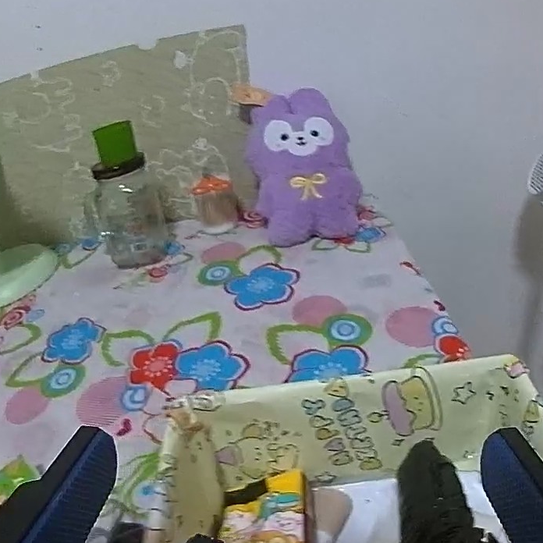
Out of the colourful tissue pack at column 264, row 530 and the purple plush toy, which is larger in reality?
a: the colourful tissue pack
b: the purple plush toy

b

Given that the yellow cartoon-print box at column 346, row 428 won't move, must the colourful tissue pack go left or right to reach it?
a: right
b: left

a

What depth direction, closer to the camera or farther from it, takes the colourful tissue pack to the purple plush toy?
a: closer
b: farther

b

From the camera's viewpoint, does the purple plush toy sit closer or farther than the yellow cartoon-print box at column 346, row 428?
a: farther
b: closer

a

